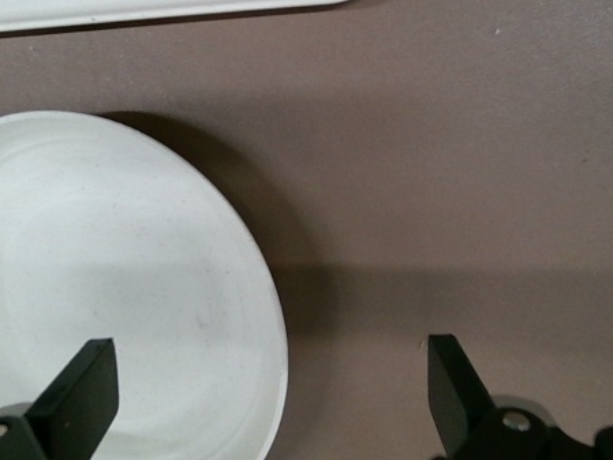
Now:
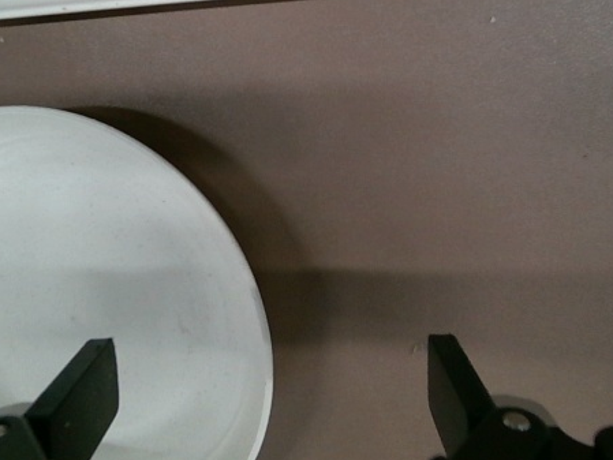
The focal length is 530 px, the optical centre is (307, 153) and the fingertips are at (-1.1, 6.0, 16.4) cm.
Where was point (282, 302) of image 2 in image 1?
[297, 298]
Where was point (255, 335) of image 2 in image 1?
[271, 329]
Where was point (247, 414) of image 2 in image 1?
[262, 406]
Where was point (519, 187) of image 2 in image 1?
[522, 189]
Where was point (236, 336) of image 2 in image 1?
[252, 331]
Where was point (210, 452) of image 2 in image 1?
[226, 442]
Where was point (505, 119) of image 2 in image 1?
[509, 125]
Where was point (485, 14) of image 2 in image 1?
[490, 26]
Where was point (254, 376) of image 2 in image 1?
[269, 369]
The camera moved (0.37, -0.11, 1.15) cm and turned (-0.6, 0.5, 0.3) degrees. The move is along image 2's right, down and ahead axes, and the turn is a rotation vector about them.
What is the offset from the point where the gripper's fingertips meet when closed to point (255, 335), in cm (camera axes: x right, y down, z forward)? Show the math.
Match in image 1: (271, 329)
Lens distortion: small
Corrected for the turn = (271, 329) rotated by (0.6, -0.5, -0.3) degrees = (267, 323)
Parallax in x = 267 - 255 = 12 px
Pixels from centre = 267 - 307 = -40 px
Depth = (focal length * move right - pixels from centre * move ahead) / parallax = (530 * 0.37 - (-40) * 1.15) / 12 = (196.1 - (-46)) / 12 = 242.1 / 12 = 20.2 cm
Right of the camera = (x - centre x) * depth / focal length = (255 - 307) * 20.2 / 530 = -2.0 cm
Down from the camera = (y - centre y) * depth / focal length = (335 - 153) * 20.2 / 530 = 6.9 cm
From the fingertips = (right, down, depth) - fingertips = (-2.0, 6.9, 20.2) - (-1.1, 6.0, 16.4) = (-0.9, 0.9, 3.8) cm
If I closed now, would that point be between the fingertips? no
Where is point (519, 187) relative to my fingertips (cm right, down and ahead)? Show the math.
Match in image 1: (522, 189)
Lens distortion: small
Corrected for the turn = (522, 189) rotated by (0.6, -0.5, -0.3) degrees = (517, 182)
Parallax in y = 182 - 187 = -5 px, too small to triangulate
Depth by eye: about 19.5 cm
Right of the camera = (x - centre x) * depth / focal length = (519 - 307) * 19.5 / 530 = 7.8 cm
Down from the camera = (y - centre y) * depth / focal length = (187 - 153) * 19.5 / 530 = 1.3 cm
From the fingertips = (right, down, depth) - fingertips = (7.8, 1.3, 19.5) - (-1.1, 6.0, 16.4) = (8.9, -4.7, 3.1) cm
If I closed now, would that point be between the fingertips? no
